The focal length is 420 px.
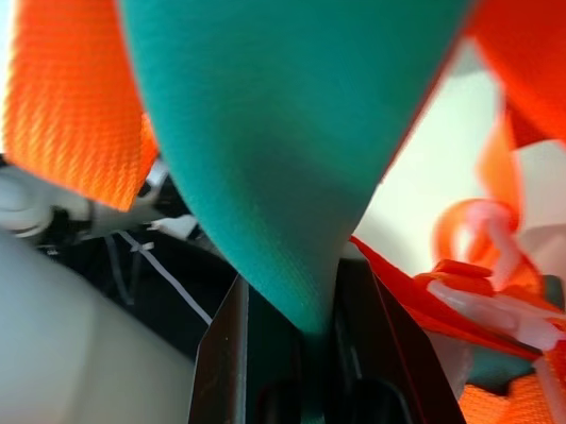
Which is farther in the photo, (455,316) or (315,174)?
(455,316)

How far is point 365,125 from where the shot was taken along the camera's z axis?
0.06m

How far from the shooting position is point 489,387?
107 millimetres

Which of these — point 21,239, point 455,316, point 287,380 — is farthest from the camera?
point 21,239

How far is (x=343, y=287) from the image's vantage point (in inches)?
2.68

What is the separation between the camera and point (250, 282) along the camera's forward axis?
6.3cm

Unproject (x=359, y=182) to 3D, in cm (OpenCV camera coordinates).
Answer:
(1.2, -0.5, 6.6)

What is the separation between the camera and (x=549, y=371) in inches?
4.02

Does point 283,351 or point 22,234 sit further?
point 22,234

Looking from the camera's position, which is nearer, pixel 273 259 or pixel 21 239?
pixel 273 259

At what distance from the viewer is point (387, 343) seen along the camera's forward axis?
6.3cm

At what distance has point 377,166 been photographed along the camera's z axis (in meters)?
0.07

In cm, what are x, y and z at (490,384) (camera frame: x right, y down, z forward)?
(5.2, 4.4, 10.7)

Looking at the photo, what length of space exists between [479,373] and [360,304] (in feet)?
0.20

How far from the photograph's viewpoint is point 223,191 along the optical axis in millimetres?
57

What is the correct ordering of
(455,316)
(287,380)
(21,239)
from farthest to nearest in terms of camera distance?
(21,239) → (455,316) → (287,380)

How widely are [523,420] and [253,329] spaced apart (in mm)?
77

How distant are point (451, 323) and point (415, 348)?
49 mm

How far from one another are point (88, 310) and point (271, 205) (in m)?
0.23

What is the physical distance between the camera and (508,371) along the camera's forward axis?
10.7 cm

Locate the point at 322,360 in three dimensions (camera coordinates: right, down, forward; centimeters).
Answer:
(0.6, 2.4, 6.9)

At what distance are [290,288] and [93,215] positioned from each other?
30.3 cm
